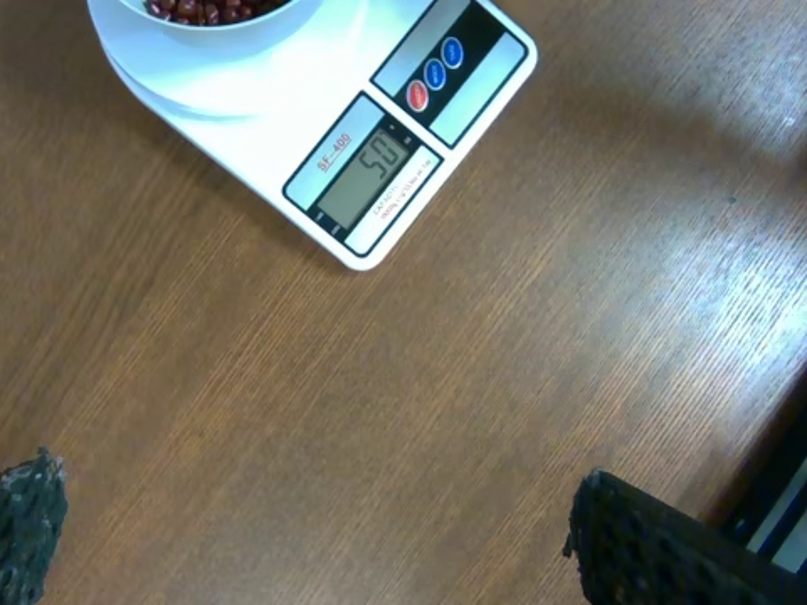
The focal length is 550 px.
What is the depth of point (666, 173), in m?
0.293
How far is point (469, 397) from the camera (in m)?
0.292
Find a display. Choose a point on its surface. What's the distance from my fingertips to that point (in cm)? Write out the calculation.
Where the fingertips would meet: pixel (320, 497), depth ≈ 9.5 cm
Display: pixel (377, 162), depth ≈ 28.1 cm
Ahead = object depth - fingertip depth = 28.1 - 9.5 = 18.6 cm
Right of the fingertips ≈ 2.7 cm
Down from the fingertips ≈ -10.7 cm
Distance = √(ahead² + right² + down²) = √(18.6² + 2.7² + (-10.7)²) = 21.6 cm
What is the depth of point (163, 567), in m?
0.293
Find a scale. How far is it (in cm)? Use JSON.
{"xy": [343, 116], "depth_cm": 27.9}
